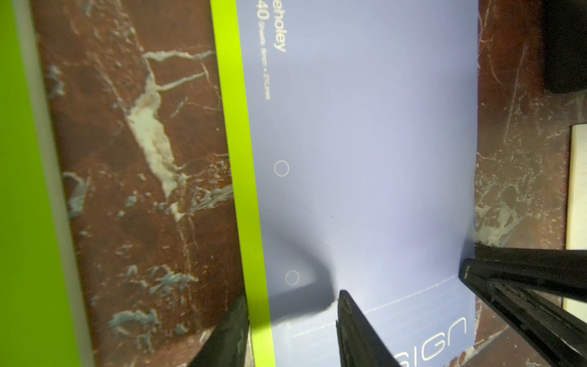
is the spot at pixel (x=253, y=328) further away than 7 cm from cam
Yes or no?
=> Yes
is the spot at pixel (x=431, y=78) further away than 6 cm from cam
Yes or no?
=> Yes
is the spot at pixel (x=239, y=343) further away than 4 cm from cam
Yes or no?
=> Yes
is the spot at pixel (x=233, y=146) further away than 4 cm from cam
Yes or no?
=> Yes
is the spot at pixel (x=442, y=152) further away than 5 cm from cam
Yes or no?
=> Yes
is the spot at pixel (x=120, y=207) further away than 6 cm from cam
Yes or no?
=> Yes
